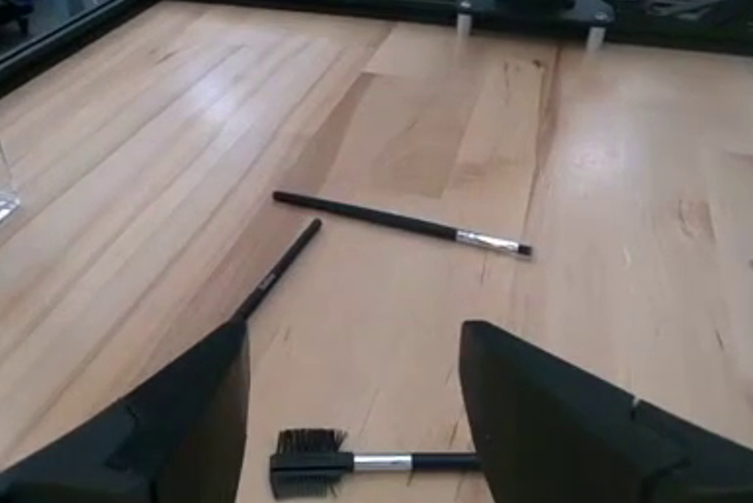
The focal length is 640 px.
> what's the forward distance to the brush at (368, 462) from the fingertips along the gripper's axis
approximately 8.9cm
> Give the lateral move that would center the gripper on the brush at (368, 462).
1.3cm right
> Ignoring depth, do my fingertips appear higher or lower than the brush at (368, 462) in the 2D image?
higher
